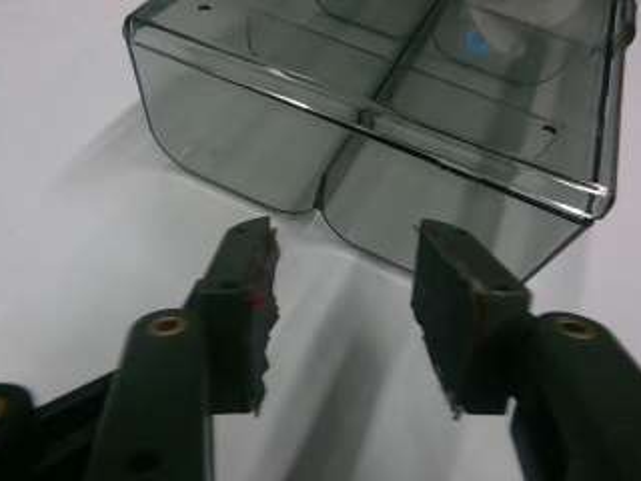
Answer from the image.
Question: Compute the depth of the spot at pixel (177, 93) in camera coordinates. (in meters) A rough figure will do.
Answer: 0.11 meters.

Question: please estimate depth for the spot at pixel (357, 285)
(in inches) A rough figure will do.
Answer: It's roughly 5 inches from the lens.

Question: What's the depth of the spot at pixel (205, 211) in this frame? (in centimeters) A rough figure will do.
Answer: Somewhere near 14 centimeters.

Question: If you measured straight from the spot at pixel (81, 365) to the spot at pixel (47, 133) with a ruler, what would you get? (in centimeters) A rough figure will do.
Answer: My estimate is 9 centimeters.

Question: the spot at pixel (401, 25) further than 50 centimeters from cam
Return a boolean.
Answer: false

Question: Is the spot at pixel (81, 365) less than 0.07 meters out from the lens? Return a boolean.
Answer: false

